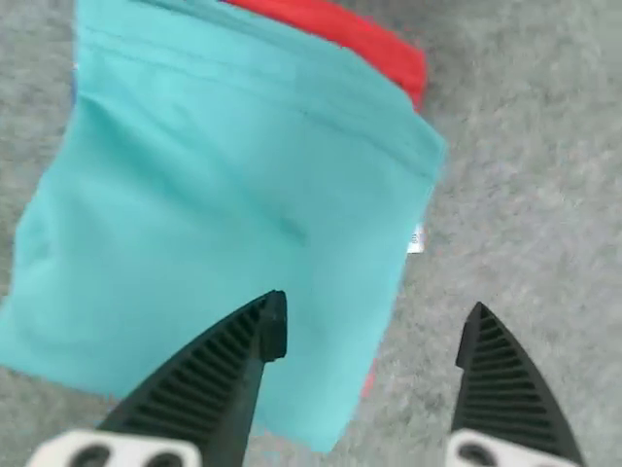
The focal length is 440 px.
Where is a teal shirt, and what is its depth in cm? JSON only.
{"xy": [224, 175], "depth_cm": 18.6}
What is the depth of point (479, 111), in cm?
24.2
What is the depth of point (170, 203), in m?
0.187
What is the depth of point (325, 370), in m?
0.196
